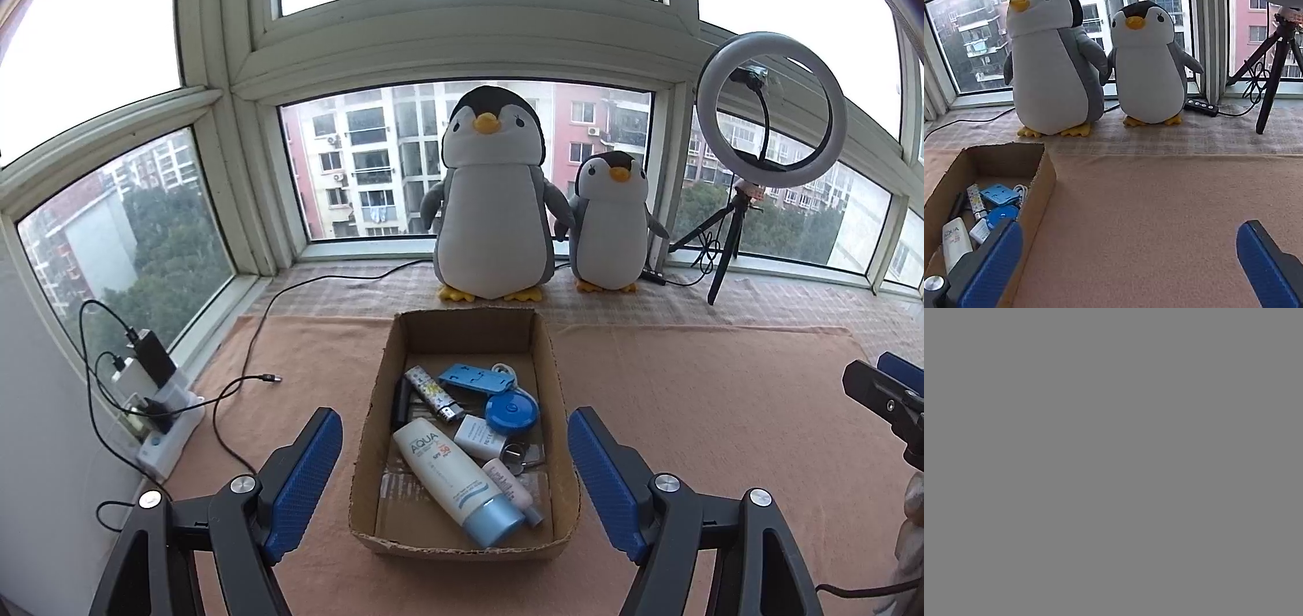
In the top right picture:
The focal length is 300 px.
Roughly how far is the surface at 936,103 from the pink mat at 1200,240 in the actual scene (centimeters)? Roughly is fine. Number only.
74
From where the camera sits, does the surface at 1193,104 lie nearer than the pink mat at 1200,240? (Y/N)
N
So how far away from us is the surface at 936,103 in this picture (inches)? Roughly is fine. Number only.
28
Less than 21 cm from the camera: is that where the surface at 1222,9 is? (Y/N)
N
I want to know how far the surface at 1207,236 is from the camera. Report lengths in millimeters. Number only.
344
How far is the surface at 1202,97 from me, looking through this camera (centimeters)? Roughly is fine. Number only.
57
